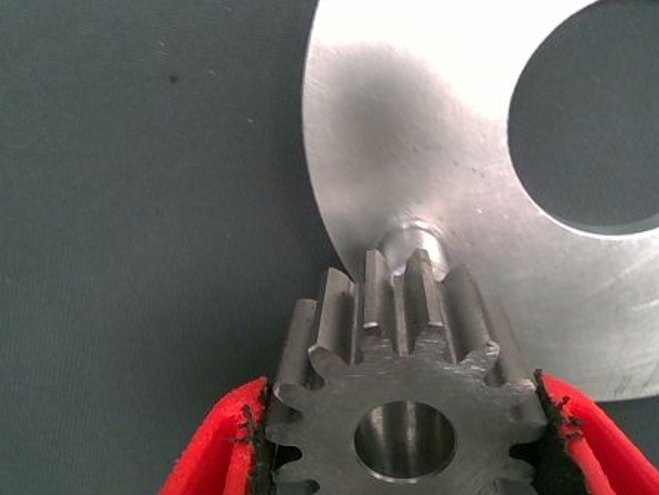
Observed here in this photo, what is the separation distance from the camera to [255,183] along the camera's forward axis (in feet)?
0.44

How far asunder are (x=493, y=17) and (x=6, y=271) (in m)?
0.13

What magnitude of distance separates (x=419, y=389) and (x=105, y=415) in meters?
0.12

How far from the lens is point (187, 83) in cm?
12.9

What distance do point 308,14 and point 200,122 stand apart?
1.34 inches

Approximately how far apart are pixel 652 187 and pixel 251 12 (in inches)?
3.84

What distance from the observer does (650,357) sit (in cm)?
13.4

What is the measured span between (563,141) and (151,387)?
0.12m

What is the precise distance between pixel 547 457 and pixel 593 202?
0.07 meters

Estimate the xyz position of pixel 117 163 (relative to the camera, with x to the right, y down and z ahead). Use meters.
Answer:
(-0.050, -0.020, 0.137)

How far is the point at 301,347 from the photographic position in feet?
0.29

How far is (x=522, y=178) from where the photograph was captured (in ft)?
0.42

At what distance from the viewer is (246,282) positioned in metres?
0.14

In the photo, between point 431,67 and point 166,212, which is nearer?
point 431,67

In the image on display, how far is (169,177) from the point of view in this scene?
0.449ft

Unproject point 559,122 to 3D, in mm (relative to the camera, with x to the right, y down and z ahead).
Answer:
(51, -28, 125)

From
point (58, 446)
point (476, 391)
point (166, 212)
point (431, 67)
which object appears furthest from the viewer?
point (58, 446)

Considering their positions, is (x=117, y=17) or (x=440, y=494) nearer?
(x=440, y=494)

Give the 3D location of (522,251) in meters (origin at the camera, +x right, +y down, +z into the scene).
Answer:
(0.044, 0.001, 0.128)

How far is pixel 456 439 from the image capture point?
83 millimetres

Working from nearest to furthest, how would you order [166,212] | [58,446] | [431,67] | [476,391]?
[476,391] < [431,67] < [166,212] < [58,446]

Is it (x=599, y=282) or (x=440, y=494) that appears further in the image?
(x=599, y=282)

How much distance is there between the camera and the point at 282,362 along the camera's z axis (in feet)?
0.28
